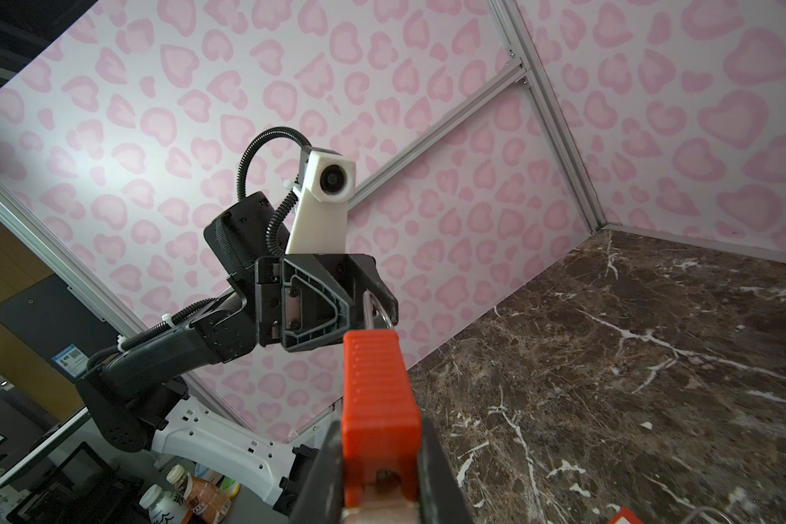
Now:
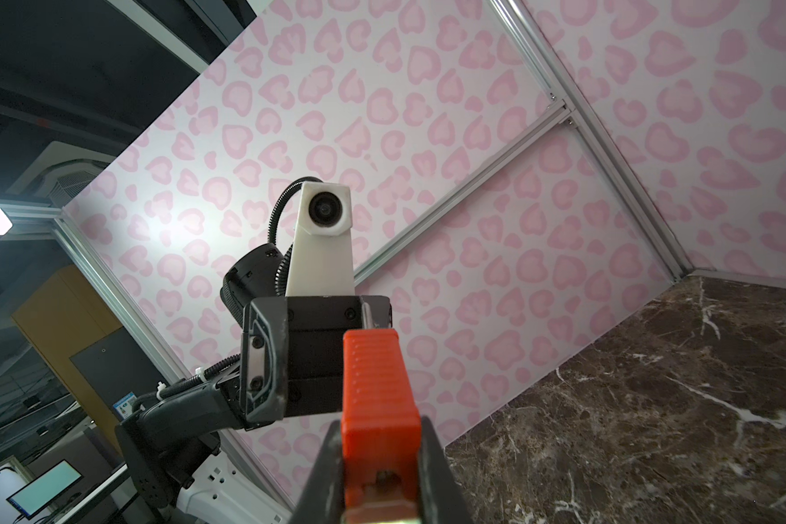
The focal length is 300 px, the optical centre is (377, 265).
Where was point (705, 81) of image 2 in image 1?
[637, 57]
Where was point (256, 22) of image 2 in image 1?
out of view
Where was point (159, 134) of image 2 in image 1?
[76, 47]
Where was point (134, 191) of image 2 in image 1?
[49, 117]
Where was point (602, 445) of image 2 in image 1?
[525, 363]
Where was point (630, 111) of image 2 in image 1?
[575, 77]
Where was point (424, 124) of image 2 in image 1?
[389, 69]
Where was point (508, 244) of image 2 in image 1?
[462, 196]
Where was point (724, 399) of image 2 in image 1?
[614, 323]
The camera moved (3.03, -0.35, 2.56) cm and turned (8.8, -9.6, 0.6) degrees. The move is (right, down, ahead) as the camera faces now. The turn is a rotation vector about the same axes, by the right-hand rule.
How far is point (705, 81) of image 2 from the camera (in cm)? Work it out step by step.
Match in image 1: (637, 57)
Lens distortion: small, but non-square pixels can throw off triangulation
Depth ≈ 40.7 cm
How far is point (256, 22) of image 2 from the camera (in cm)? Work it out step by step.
Match in image 1: out of view, so can't triangulate
Depth ≈ 65.2 cm
